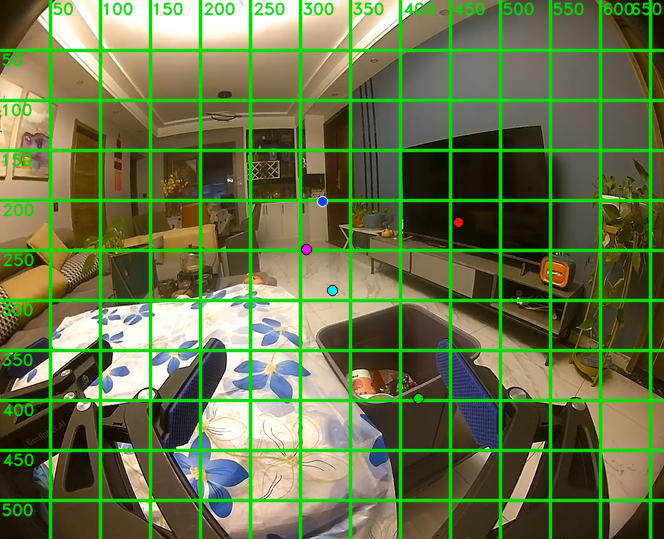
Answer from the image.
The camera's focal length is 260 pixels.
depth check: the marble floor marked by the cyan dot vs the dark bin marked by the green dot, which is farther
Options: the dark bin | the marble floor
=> the marble floor
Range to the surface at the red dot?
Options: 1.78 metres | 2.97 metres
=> 1.78 metres
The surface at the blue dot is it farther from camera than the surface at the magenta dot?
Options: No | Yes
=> Yes
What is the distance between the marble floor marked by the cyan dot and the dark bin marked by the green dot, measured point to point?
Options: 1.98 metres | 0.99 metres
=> 1.98 metres
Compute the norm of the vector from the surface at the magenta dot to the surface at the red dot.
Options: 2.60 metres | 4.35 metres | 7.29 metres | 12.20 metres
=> 2.60 metres
